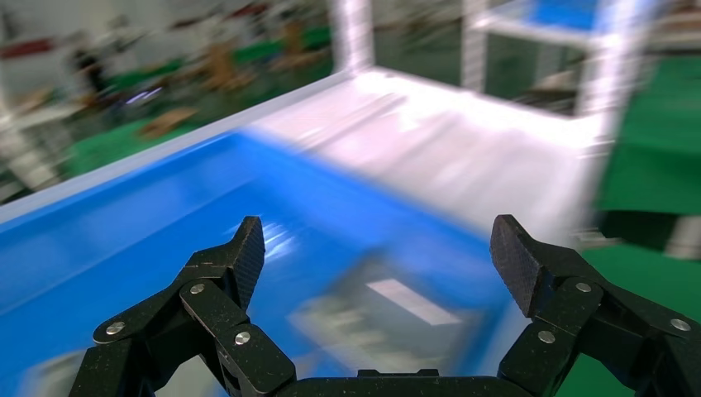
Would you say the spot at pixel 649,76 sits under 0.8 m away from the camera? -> Nope.
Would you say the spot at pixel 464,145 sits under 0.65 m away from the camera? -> Yep.
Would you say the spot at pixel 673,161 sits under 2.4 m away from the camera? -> Yep.
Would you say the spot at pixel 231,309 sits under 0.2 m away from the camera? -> Yep.
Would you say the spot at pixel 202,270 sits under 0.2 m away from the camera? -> Yep.
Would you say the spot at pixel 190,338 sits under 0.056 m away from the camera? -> Nope.
